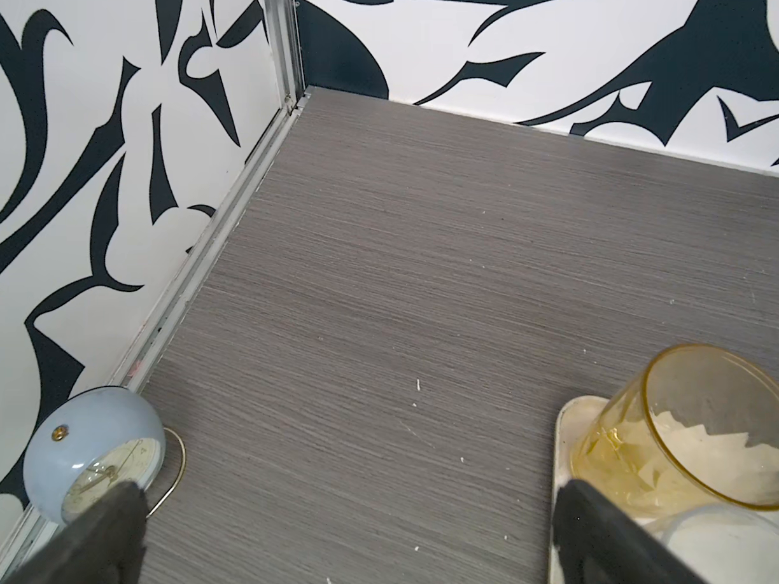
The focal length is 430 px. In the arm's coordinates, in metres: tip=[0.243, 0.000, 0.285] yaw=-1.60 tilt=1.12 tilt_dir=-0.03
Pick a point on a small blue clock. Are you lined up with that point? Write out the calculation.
Small blue clock: at (98, 460)
Going straight down, the gripper lands at: (345, 583)
Error right in the image ≈ -0.163 m
Error up in the image ≈ 0.060 m
Image right, in the arm's axes = (cos(yaw), sin(yaw)) = (cos(-1.60), sin(-1.60)) = (-0.029, -1.000)
Image up, in the arm's axes = (-sin(yaw), cos(yaw)) = (1.000, -0.029)
Move = error right × image right + error up × image up = -0.163 × (-0.029, -1.000) + 0.060 × (1.000, -0.029) = (0.065, 0.161) m
Target = tip + move = (0.243, 0.000) + (0.065, 0.161) = (0.308, 0.161) m
Distance to move = √(0.065² + 0.161²) = 0.174 m
Lined up (within 0.02 m)? 0.174 ≥ 0.02, so no
